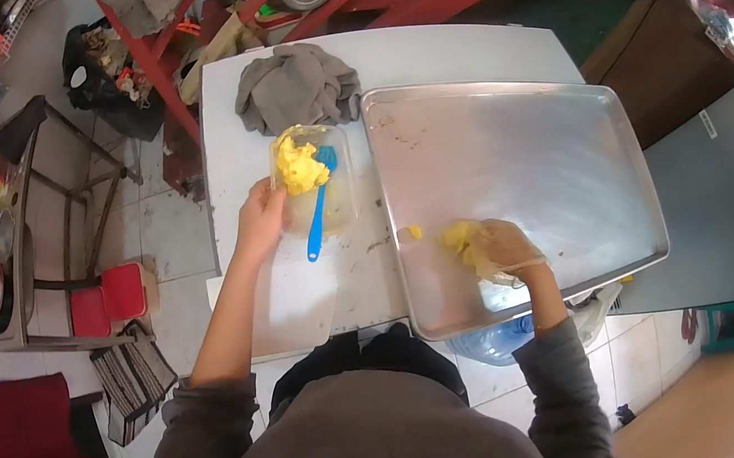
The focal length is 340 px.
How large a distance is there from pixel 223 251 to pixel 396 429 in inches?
14.42

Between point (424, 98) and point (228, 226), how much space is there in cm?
38.2

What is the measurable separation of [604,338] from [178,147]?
6.816ft

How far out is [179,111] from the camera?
2.478 feet

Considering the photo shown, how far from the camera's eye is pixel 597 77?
3.152ft

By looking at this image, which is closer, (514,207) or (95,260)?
(514,207)

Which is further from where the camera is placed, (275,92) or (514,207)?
(514,207)

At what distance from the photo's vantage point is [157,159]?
52.48 inches

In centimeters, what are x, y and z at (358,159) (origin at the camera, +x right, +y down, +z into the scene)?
(-1.3, -10.8, 52.6)

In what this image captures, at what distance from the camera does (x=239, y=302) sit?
13.81 inches

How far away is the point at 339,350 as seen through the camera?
1.162m

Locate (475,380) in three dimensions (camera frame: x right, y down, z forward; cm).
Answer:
(44.4, 61.5, 124.5)

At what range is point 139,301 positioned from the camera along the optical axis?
1.049 metres

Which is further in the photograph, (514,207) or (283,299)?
(514,207)

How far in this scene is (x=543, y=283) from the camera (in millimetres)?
368

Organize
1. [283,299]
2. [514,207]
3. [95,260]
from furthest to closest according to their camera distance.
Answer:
[95,260] → [514,207] → [283,299]

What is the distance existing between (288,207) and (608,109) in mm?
707

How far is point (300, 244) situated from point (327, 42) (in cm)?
37.3

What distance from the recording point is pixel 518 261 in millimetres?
390

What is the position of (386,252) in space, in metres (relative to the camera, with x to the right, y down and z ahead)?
(0.028, 0.033, 0.490)

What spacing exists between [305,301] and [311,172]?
0.176 m

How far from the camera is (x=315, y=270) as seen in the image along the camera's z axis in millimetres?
472

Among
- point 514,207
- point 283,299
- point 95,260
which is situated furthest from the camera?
point 95,260
